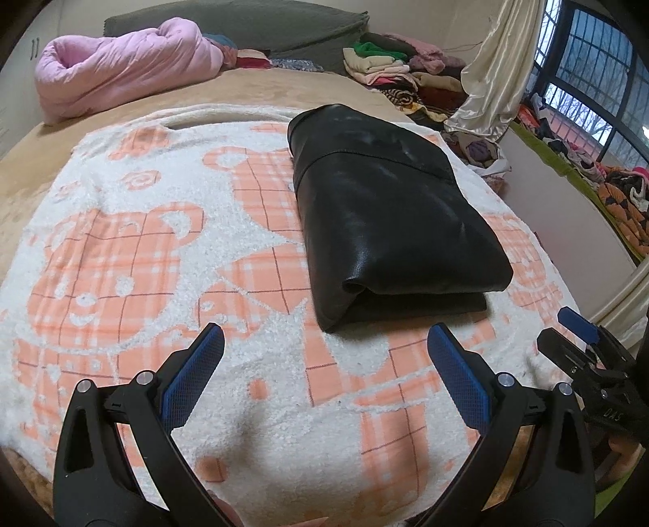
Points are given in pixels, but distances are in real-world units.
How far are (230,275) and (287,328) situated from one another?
0.075 meters

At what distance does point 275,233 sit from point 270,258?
0.126 ft

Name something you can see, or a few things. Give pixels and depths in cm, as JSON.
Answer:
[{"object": "orange-and-white bear blanket", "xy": [122, 251], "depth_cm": 20.5}, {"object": "folded black leather garment", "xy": [390, 227], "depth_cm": 18.4}]

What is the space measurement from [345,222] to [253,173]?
0.753 feet

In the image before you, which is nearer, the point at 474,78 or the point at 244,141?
the point at 244,141

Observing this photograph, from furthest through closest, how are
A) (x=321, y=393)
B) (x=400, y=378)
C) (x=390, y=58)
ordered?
(x=390, y=58) → (x=400, y=378) → (x=321, y=393)

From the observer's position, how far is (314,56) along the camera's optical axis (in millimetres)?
1463

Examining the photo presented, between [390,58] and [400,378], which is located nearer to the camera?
[400,378]

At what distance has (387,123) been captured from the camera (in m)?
0.300

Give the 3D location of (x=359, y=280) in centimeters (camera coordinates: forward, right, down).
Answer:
(15.9, 2.3, 1.4)

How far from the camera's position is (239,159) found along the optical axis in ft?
1.220

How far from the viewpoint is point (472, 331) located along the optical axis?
24.0cm

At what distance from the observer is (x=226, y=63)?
101.9 centimetres

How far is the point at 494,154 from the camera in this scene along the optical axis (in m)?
1.271

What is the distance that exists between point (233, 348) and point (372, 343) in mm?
117

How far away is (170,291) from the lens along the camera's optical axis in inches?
7.63

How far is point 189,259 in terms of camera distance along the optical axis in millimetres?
223

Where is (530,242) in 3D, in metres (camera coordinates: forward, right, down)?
(0.415, 0.458, -0.035)
